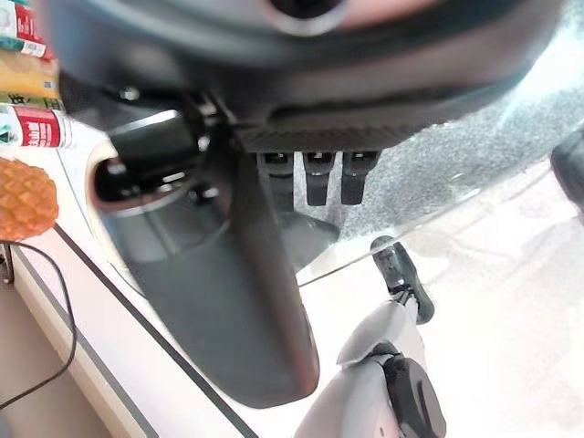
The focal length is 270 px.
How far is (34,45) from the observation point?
33.4cm

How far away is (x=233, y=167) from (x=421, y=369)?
0.341 m

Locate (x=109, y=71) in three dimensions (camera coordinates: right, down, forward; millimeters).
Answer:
(-28, -24, 42)

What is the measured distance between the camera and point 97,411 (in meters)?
1.026

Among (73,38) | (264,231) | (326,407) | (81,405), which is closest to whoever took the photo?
(73,38)

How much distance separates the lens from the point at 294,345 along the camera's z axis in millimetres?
76

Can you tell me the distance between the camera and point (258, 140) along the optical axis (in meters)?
0.063

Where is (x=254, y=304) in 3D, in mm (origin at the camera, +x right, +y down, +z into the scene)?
(-8, 17, 61)

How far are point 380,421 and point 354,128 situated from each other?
0.816 feet

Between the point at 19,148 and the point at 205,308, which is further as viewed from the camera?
the point at 19,148

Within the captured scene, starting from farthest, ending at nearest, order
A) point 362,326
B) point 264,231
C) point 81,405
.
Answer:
point 81,405, point 362,326, point 264,231

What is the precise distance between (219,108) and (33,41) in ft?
1.530

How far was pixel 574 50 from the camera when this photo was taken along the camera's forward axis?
1.021 feet

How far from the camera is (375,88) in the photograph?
0.049 meters

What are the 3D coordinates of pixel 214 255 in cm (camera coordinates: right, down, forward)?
(-1.4, 0.5, 5.1)

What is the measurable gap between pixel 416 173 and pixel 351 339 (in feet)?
1.199

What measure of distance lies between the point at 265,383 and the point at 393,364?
257 mm

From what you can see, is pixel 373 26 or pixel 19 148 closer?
pixel 373 26

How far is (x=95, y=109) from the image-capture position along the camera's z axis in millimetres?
45

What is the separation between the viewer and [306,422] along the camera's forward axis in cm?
21.9

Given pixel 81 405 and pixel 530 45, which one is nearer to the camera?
pixel 530 45

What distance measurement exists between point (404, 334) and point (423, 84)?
396 mm

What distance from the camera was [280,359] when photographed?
0.242 ft
